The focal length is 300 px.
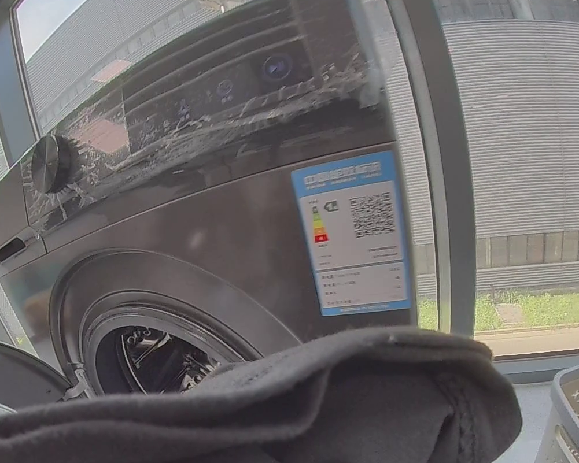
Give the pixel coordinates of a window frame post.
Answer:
[432,160]

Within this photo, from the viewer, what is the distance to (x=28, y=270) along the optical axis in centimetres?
31.7

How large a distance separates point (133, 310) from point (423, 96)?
0.669 metres

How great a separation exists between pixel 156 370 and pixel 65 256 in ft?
1.282

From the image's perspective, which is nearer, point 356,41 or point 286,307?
point 356,41

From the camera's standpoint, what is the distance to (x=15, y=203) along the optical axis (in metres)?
0.287

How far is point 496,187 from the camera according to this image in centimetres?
68.0

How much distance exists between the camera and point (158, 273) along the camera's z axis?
0.859 feet

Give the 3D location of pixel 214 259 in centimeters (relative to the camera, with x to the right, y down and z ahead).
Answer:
(-5.9, 2.1, 23.3)

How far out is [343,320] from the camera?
0.215 m

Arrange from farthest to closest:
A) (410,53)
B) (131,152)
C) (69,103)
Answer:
(69,103) > (410,53) > (131,152)

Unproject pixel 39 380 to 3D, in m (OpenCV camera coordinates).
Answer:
(-0.366, 0.194, 0.311)

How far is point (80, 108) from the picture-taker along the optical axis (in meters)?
0.239

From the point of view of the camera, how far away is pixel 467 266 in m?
0.644

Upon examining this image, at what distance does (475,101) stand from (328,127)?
2.174ft

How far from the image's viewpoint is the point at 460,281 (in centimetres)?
65.3

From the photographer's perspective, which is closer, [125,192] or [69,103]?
[125,192]

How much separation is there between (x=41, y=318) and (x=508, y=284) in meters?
1.037
